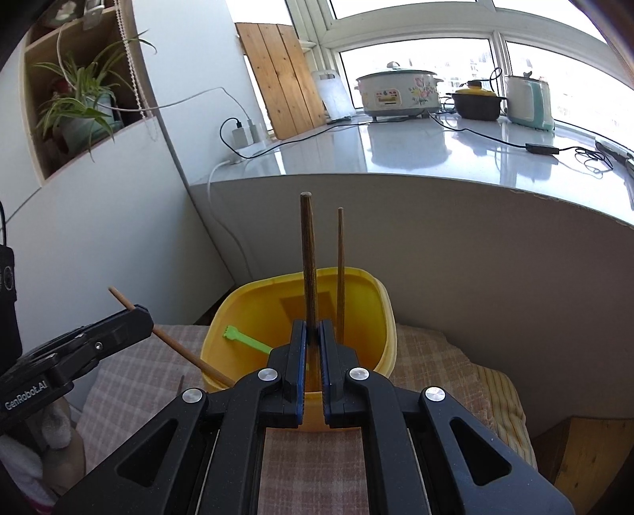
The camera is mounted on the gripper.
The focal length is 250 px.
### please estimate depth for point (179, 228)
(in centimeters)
It's 52.3cm away.

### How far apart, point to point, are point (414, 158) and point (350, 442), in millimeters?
Approximately 330mm.

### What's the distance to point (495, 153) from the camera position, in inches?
About 9.7in from the camera.

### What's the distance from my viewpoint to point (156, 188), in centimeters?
It's 45.4cm away.

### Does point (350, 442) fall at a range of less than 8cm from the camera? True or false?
false

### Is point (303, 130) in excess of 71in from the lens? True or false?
false

